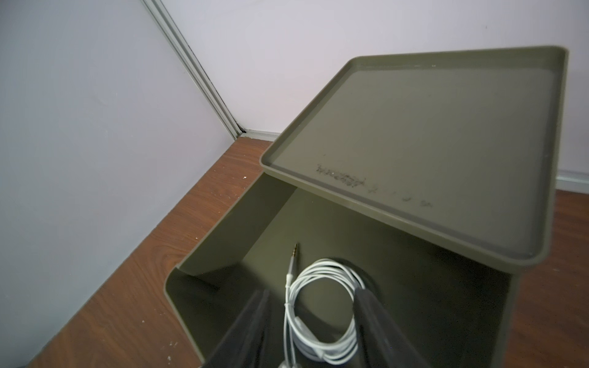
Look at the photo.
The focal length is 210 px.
how far do I still have to push forward to be even with the olive-grey top drawer @ (216,248)
In mm, please.
Answer:
78 millimeters
Is the olive-grey top drawer @ (216,248) on the gripper's right or left side?
Answer:
Left
